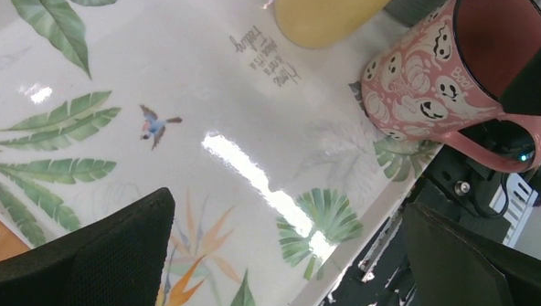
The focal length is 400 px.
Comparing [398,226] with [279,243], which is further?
[398,226]

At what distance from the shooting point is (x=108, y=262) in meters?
0.099

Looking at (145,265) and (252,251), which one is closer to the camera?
(145,265)

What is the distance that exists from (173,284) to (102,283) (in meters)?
0.191

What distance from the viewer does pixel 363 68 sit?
347 millimetres

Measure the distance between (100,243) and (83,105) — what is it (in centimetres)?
21.3

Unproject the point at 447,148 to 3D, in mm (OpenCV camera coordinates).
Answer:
(162, -4, 352)

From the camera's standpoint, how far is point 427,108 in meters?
0.274

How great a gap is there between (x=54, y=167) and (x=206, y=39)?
14.4 cm

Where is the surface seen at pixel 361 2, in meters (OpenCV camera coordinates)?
(0.057, -0.095, 0.247)

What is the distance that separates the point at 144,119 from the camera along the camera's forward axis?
292mm

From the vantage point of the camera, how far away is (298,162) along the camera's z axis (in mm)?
315

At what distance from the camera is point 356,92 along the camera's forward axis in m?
0.340

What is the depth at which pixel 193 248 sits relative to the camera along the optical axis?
0.283m

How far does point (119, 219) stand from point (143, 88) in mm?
197

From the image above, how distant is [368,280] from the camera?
0.318m

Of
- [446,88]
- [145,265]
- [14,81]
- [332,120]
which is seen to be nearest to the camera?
[145,265]

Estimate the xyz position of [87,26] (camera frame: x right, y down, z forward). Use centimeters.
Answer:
(-13.3, -9.2, 29.5)

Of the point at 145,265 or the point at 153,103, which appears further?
the point at 153,103

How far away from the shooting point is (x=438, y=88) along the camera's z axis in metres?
0.254

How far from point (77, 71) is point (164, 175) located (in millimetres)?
96

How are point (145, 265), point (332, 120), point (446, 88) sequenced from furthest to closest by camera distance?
point (332, 120) > point (446, 88) > point (145, 265)

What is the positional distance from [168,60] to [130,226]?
21.5 cm
